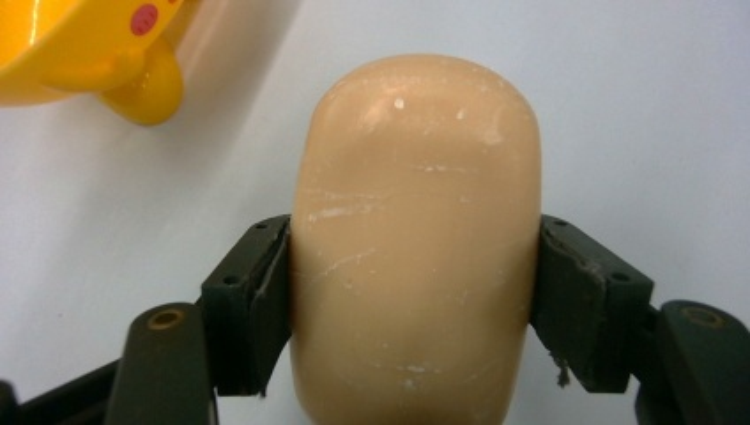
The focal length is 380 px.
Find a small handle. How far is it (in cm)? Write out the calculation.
Position in the image: (147, 91)
Endpoints: (123, 116), (179, 65)
Apparent span = √((179 - 123)² + (116 - 65)²) = 76 px
Real span ≈ 2.8 cm
Distance from the camera = focal length · real span / apparent span = 380 · 2.8 / 76 = 14.0 cm
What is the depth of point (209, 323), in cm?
6.8
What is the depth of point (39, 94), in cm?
10.2
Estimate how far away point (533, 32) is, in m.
0.142
